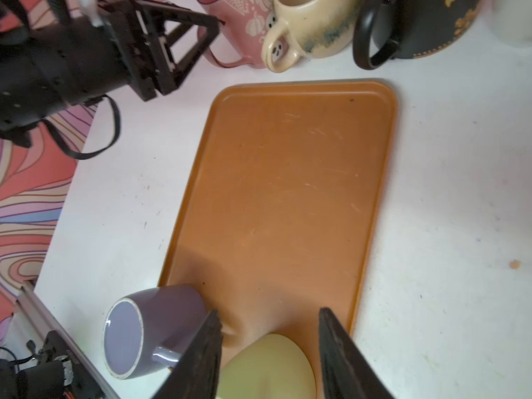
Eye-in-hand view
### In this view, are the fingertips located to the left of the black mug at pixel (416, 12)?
yes

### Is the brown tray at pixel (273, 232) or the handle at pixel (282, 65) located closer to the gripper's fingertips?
the brown tray

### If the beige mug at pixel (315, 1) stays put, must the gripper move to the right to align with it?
yes

